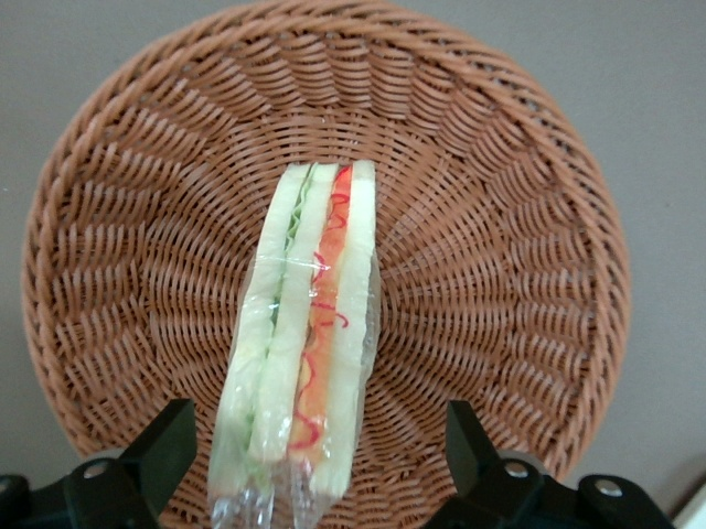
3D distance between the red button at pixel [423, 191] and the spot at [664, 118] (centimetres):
not visible
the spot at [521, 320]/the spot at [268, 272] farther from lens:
spot at [521, 320]
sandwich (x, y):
[303, 343]
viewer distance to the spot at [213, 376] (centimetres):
26.0
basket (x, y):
[520, 241]
